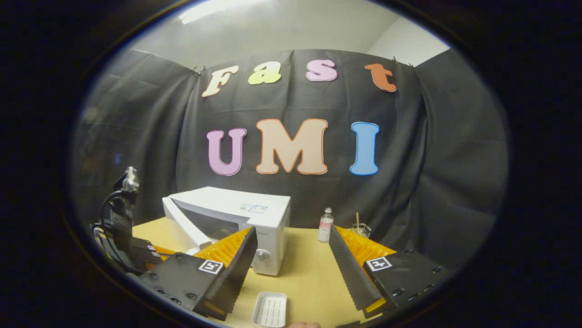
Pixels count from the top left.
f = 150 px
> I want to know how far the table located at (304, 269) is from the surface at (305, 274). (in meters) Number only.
0.030
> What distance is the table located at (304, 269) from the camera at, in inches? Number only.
15.7
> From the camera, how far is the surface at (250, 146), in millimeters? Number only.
750
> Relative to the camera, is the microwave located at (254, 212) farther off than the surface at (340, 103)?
no
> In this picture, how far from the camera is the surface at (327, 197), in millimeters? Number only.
712
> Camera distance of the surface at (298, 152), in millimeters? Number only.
718
